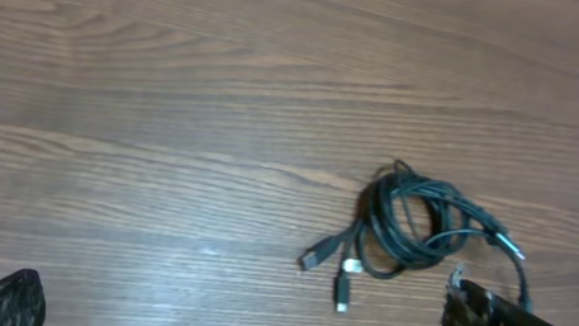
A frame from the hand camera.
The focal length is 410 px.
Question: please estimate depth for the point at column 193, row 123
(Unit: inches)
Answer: 13.9

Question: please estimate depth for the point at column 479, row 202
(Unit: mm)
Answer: 455

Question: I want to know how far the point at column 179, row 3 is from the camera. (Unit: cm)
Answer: 39.2

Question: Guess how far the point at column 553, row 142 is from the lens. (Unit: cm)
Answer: 54.3

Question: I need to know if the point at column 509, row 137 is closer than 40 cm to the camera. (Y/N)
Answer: N.

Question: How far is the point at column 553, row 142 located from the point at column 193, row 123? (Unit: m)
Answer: 0.453

